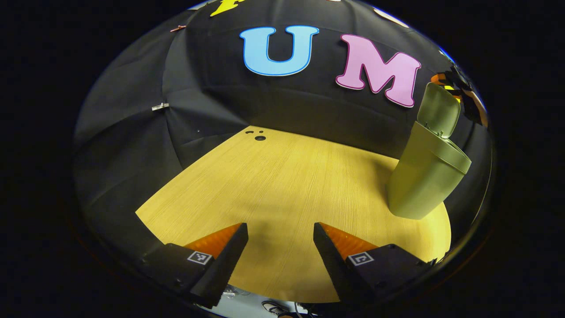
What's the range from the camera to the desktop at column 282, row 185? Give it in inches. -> 17.4 inches
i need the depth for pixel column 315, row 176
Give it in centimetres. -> 48.9 centimetres
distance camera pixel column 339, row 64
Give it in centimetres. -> 40.0 centimetres
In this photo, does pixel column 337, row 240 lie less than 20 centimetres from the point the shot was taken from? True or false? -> true
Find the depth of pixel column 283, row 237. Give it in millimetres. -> 284 millimetres
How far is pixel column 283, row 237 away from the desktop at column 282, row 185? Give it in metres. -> 0.194 metres
